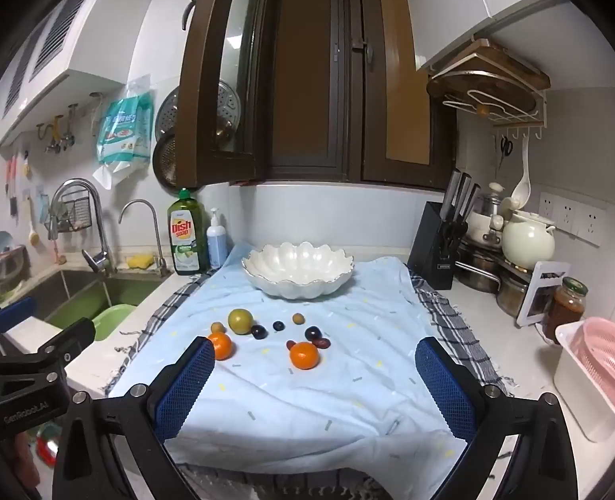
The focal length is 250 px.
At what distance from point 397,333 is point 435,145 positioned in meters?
0.661

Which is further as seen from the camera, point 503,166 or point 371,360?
point 503,166

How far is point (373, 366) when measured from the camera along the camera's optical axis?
346 mm

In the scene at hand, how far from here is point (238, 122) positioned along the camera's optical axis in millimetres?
618

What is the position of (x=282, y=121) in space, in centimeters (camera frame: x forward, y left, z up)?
(78.4, 9.1, 45.6)

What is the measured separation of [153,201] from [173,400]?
2.761ft

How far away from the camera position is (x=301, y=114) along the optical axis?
776 mm

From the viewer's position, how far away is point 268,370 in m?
0.339

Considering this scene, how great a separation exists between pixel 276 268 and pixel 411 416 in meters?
0.533

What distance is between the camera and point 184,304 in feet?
1.641

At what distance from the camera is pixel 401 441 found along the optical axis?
0.199m

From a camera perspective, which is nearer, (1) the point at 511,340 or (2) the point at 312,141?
(1) the point at 511,340

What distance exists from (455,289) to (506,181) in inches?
14.97

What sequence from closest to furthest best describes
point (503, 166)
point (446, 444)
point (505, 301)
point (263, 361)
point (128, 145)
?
point (446, 444) < point (263, 361) < point (505, 301) < point (503, 166) < point (128, 145)

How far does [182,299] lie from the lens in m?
0.530

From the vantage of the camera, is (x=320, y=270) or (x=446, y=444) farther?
(x=320, y=270)

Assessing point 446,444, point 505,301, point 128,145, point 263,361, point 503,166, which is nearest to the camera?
point 446,444

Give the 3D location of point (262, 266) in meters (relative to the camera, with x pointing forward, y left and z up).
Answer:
(0.672, 0.124, -0.045)

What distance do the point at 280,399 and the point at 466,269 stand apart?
1.946 feet

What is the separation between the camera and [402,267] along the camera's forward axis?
67.5 centimetres

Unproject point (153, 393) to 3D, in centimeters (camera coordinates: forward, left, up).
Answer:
(6.0, 5.3, -4.7)

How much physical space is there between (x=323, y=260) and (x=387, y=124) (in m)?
0.498

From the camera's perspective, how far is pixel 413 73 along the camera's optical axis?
64.4 centimetres
